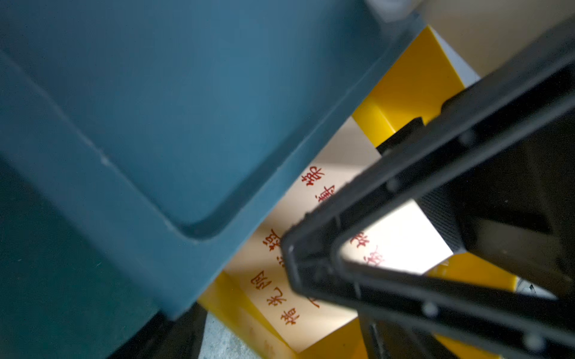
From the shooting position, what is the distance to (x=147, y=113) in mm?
44

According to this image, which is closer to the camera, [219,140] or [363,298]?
[219,140]

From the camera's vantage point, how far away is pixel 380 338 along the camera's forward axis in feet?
0.260

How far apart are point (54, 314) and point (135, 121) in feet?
0.875

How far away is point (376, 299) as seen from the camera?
67 millimetres

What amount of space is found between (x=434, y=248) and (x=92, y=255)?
0.958 ft

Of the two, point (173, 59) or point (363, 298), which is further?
point (363, 298)

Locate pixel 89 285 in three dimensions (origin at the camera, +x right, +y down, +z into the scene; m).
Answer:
(-0.193, 0.103, 0.200)

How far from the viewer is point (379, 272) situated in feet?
0.214

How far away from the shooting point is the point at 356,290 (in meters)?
0.068

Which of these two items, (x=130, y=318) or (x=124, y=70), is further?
(x=130, y=318)

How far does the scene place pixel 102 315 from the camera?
0.199 m

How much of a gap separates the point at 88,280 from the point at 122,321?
0.167ft

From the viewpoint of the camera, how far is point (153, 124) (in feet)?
0.146

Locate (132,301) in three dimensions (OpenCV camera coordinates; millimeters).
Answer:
(-158, 123, 209)

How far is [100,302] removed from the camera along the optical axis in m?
0.200

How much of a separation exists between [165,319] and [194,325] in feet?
0.054

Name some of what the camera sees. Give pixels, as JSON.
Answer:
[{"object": "postcards", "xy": [263, 297]}]
